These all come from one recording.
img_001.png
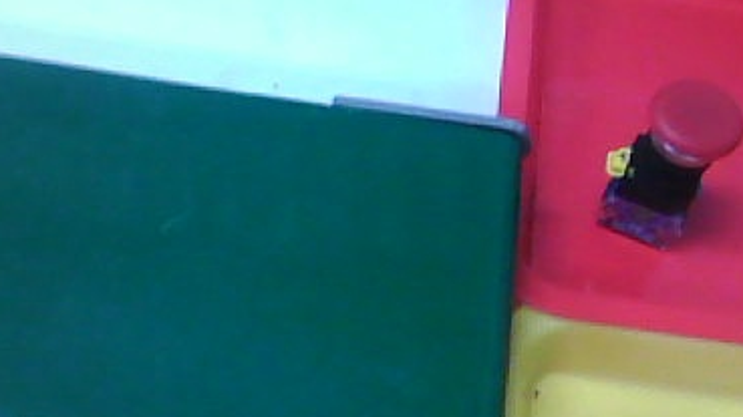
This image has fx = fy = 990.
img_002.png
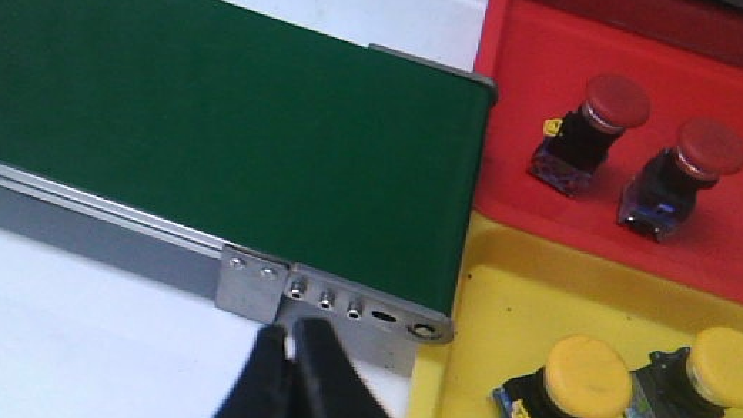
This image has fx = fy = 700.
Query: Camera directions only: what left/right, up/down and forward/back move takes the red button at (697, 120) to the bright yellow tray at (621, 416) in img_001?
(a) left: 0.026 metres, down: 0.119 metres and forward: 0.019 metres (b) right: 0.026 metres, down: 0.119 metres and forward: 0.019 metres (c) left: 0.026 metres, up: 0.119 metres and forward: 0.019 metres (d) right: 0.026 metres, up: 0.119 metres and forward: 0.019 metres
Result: (a)
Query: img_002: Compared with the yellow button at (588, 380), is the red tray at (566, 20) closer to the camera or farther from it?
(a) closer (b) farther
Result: (b)
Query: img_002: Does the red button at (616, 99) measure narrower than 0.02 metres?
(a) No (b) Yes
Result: (a)
